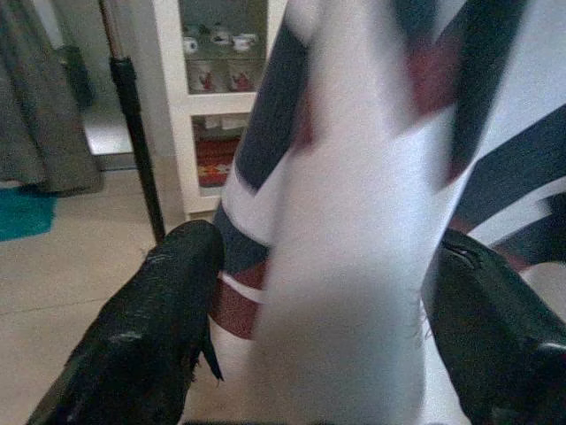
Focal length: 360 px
which one is more distant pixel <229, 221> or pixel <373, 130> -> pixel <229, 221>
What's the camera's distance to pixel <222, 76>? -> 1.021 m
Check: pixel <388, 48> nearer than 0.031 m to camera? Reply YES or NO. -> NO
Camera distance of pixel <259, 132>? -> 0.093 m
How far from the camera would you say pixel <514, 282> is? -> 0.069 m
